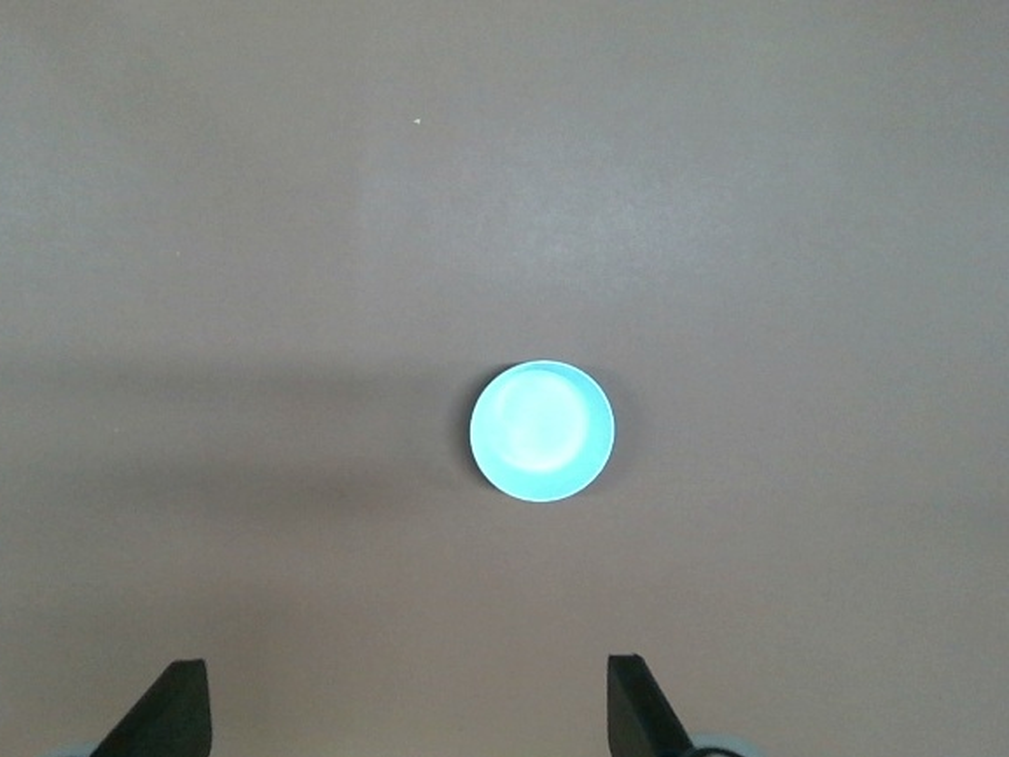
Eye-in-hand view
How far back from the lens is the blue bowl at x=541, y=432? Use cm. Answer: About 59cm.
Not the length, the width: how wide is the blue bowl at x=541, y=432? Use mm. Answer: About 123mm.
